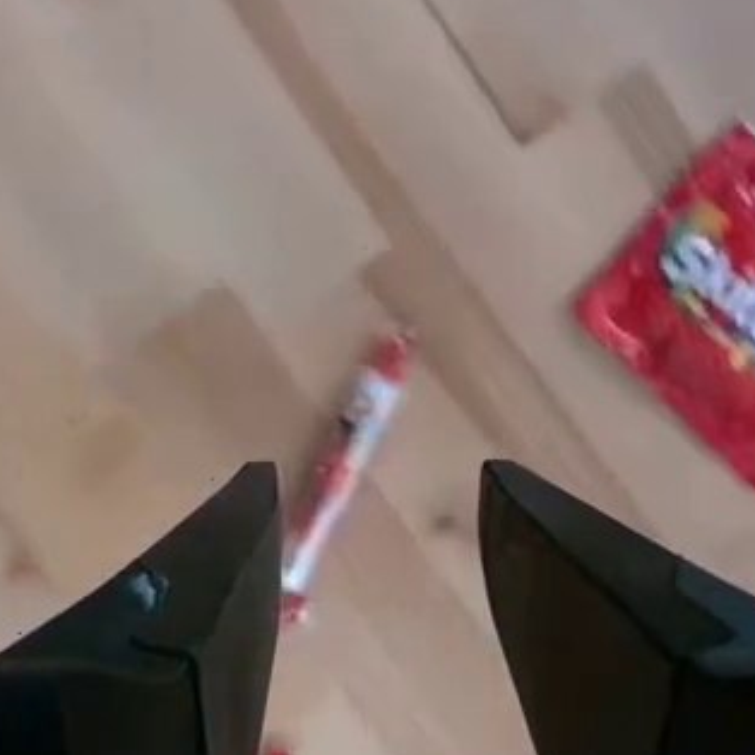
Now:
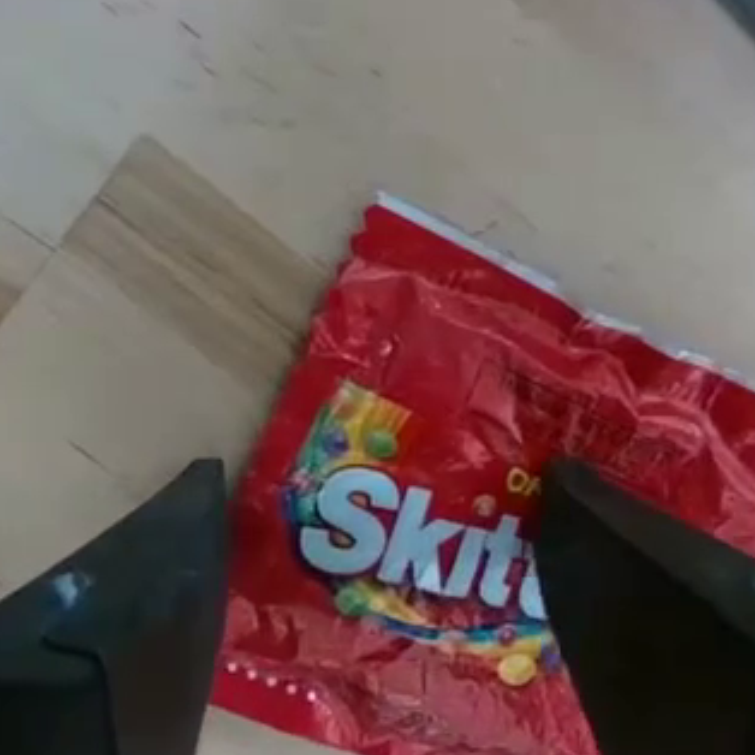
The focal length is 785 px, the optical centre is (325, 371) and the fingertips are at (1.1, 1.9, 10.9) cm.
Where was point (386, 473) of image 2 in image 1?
[710, 242]
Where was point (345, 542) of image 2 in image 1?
[683, 267]
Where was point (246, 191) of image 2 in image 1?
[683, 102]
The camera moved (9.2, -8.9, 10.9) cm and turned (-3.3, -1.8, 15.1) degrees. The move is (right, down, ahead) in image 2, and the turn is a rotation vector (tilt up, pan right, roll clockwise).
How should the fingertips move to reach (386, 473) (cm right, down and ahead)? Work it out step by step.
In image 1: (710, 242)
Lens distortion: small
Corrected for the turn = (710, 242) rotated by (3.3, 1.8, -15.1) degrees = (692, 91)
Disparity in y = 91 − 473 = -382 px
Pixels from centre = 91 − 371 = -280 px
Depth = (focal length × move down − pixels from centre × move ahead) / disparity = (785 × (-8.9) − (-280) × 10.9) / (-382) = (-6986.5 − (-3052)) / (-382) = -3934.5 / (-382) = 10.3 cm
Right of the camera = (x − centre x) × depth / focal length = (386 − 325) × 10.3 / 785 = 0.8 cm
Down from the camera = (y − centre y) × depth / focal length = (473 − 371) × 10.3 / 785 = 1.3 cm
Offset = (right, down, depth) − fingertips = (0.8, 1.3, 10.3) − (1.1, 1.9, 10.9) = (-0.3, -0.6, -0.6) cm
Between the fingers? yes
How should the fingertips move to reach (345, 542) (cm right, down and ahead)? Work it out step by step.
In image 1: (683, 267)
Lens distortion: small
Corrected for the turn = (683, 267) rotated by (3.3, 1.8, -15.1) degrees = (671, 123)
Disparity in y = 123 − 542 = -419 px
Pixels from centre = 123 − 371 = -248 px
Depth = (focal length × move down − pixels from centre × move ahead) / disparity = (785 × (-8.9) − (-248) × 10.9) / (-419) = (-6986.5 − (-2703.2)) / (-419) = -4283.3 / (-419) = 10.2 cm
Right of the camera = (x − centre x) × depth / focal length = (345 − 325) × 10.2 / 785 = 0.3 cm
Down from the camera = (y − centre y) × depth / focal length = (542 − 371) × 10.2 / 785 = 2.2 cm
Offset = (right, down, depth) − fingertips = (0.3, 2.2, 10.2) − (1.1, 1.9, 10.9) = (-0.8, 0.3, -0.7) cm
Between the fingers? yes
